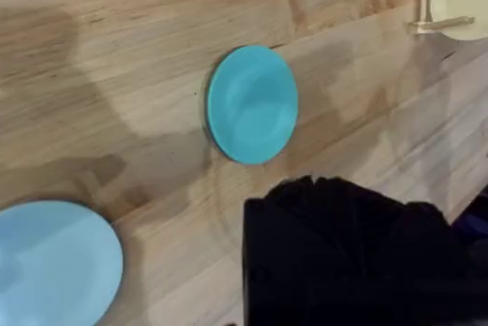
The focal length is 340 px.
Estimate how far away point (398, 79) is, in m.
0.505
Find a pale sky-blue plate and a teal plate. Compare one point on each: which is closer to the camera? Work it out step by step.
Pale sky-blue plate: at (30, 266), depth ≈ 24.0 cm
Teal plate: at (252, 104), depth ≈ 34.2 cm
Comparison: 24.0 < 34.2
Answer: pale sky-blue plate
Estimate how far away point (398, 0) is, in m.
0.475
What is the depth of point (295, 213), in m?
0.155
